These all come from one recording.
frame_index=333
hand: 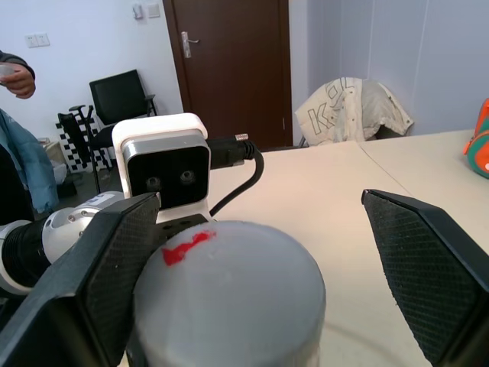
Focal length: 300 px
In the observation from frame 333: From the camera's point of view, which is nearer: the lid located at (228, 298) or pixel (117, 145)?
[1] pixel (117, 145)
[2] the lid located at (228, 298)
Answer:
[2]
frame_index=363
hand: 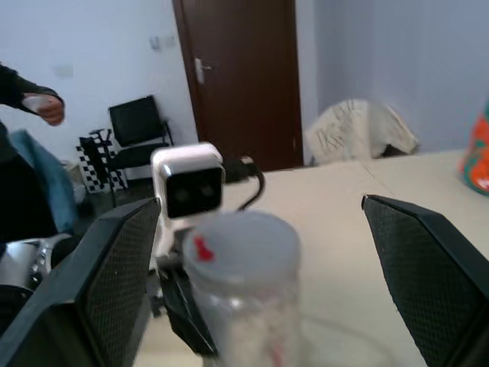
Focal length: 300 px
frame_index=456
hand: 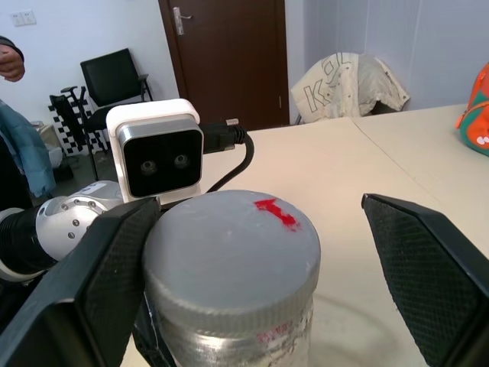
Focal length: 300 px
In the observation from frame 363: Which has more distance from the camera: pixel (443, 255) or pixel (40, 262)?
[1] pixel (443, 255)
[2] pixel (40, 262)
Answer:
[2]
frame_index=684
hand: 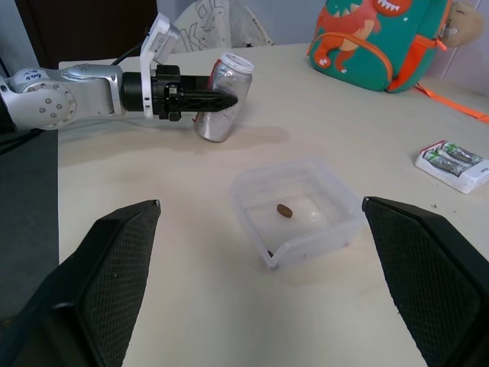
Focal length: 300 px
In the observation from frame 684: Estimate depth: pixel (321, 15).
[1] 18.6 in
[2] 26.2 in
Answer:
[2]
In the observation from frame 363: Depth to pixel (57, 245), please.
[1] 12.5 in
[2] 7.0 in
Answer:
[1]
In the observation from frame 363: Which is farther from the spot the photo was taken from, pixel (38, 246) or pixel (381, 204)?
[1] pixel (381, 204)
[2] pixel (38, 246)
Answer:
[2]
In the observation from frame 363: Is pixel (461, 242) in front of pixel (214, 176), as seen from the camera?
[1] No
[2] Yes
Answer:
[2]
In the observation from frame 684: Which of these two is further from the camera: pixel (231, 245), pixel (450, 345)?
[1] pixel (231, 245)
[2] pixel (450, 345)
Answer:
[1]
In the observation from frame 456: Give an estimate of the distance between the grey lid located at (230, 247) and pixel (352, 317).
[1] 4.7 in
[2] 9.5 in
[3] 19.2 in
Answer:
[2]
